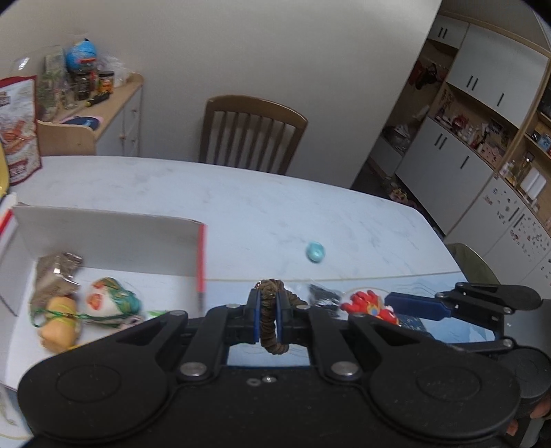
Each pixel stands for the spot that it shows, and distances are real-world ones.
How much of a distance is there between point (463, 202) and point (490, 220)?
12.71 inches

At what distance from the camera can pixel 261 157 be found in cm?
116.5

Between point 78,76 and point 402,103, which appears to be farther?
point 402,103

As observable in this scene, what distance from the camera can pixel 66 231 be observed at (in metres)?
0.251

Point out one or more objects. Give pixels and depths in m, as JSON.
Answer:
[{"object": "cluttered sideboard", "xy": [114, 100], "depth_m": 0.649}, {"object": "wooden chair", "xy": [251, 138], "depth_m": 1.121}, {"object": "red dragon charm", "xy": [370, 305], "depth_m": 0.177}, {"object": "white table", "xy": [276, 207], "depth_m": 0.529}, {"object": "red-sided white box", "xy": [103, 241], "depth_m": 0.276}]

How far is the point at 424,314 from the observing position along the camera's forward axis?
17.0 cm

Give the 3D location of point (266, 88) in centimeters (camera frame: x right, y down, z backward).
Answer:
(-1.8, -65.8, -102.3)

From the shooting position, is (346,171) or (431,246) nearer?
(431,246)

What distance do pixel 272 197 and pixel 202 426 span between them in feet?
1.714

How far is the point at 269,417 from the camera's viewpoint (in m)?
0.045

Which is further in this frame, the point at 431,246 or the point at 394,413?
the point at 431,246

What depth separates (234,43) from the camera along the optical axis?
839 millimetres

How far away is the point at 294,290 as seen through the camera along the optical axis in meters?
0.397

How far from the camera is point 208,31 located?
2.531ft

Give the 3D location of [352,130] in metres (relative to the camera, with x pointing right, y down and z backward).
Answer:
(0.446, -0.572, -1.271)

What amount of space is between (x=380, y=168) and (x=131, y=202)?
2961 millimetres

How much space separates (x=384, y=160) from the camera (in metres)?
2.733

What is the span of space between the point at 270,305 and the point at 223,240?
0.295 meters
